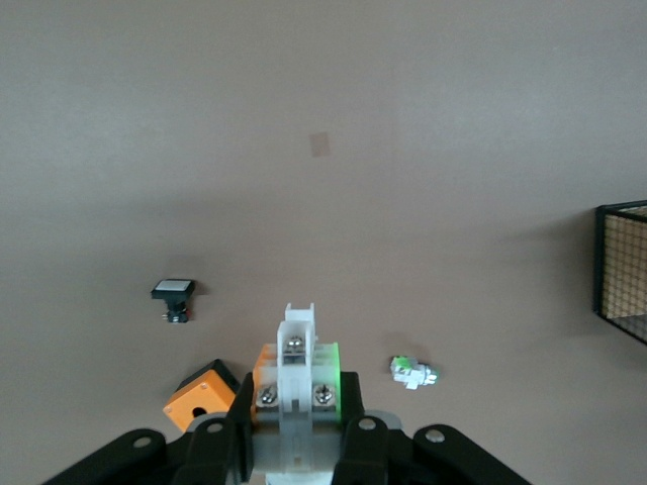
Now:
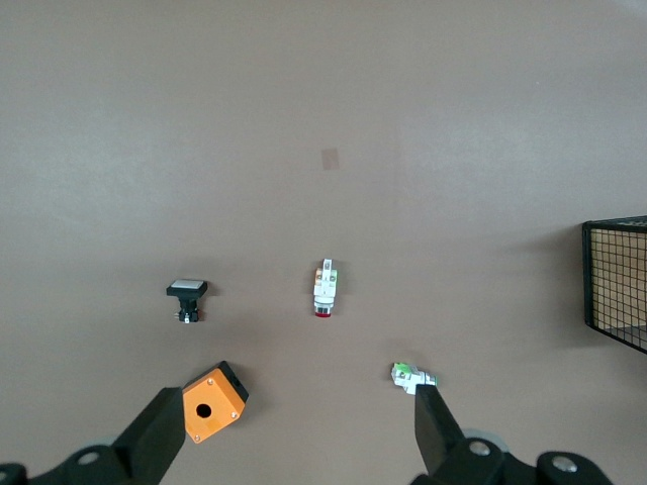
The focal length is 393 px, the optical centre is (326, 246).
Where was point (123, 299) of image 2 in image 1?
[107, 301]
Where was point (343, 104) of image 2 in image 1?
[333, 81]
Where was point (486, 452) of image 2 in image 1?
on the gripper
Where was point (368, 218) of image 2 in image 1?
[364, 209]
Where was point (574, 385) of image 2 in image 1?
[578, 372]
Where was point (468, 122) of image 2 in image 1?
[474, 98]
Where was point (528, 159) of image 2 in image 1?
[540, 138]
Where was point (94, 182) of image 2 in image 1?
[62, 177]
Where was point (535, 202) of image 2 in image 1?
[545, 186]
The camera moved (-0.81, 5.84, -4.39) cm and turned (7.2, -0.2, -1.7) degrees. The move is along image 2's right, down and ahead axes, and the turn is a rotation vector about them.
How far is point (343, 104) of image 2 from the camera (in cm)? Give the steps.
Match in image 1: (333, 81)
Lens distortion: small
With the camera's turn undone = (333, 81) rotated by (-7.2, 0.2, 1.7) degrees = (338, 137)
Shift in y = 137 - 104 = 33 px
Pixels from centre = 137 - 246 = -109 px
Depth = (focal length × move down - pixels from centre × move ahead) / shift = (393 × 5.84 - (-109) × (-4.39)) / 33 = (2295.12 - 478.51) / 33 = 1816.61 / 33 = 55.0 cm
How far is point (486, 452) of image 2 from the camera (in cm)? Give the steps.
Match in image 1: it moves with the camera, so can't triangulate
Depth by eye ≈ 10.2 cm
